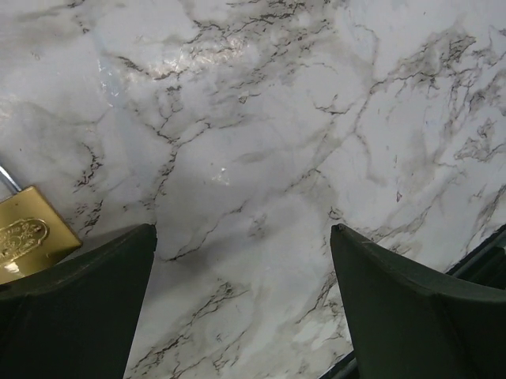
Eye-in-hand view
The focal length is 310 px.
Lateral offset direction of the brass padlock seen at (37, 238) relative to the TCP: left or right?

left

